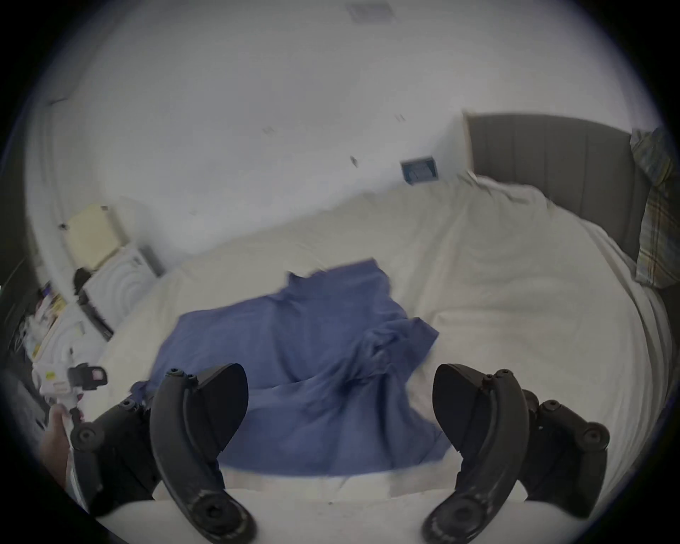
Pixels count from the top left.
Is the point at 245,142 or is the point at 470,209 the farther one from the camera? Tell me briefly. The point at 245,142 is the farther one.
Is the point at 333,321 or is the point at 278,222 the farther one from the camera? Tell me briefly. The point at 278,222 is the farther one.
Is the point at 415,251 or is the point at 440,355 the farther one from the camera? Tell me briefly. The point at 415,251 is the farther one.
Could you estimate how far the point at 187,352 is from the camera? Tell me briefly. About 0.343 m from the camera.
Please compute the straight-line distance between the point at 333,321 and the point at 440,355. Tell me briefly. Close to 0.166 m.
